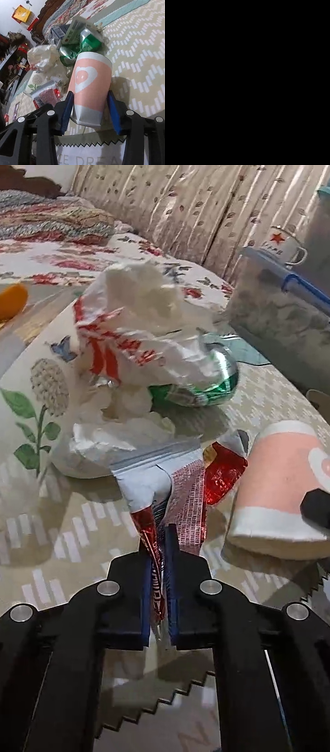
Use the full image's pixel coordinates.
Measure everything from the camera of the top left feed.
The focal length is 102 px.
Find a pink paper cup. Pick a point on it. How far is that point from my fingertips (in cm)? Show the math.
Where the fingertips would meet: pixel (90, 98), depth: about 12.9 cm
Pink paper cup: pixel (89, 76), depth: about 10.8 cm
Ahead = object depth - fingertip depth = 10.8 - 12.9 = -2.1 cm
Right of the fingertips: about -0.1 cm
Down from the fingertips: about -3.0 cm
Straight-line distance = sqrt(ahead^2 + right^2 + down^2) = sqrt((-2.1)^2 + (-0.1)^2 + (-3.0)^2) = 3.7 cm
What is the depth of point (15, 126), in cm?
5.5
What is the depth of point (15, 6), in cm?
155.6
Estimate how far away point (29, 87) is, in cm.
22.3
